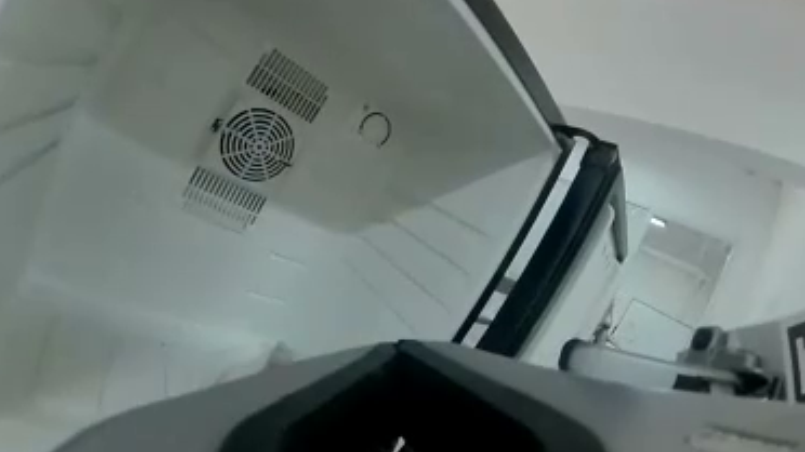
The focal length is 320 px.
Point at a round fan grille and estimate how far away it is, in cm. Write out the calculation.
Pixel: (256, 141)
Edge pixels: (219, 144), (293, 144)
Size in pixels = 293 − 219 = 74 px
Physical size ≈ 8.4 cm
Distance = focal length × physical size ÷ size in pixels = 320 × 8.4 ÷ 74 = 36.3 cm
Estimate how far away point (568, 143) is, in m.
0.305
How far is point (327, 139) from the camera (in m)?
0.405
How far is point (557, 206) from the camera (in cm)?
30.0
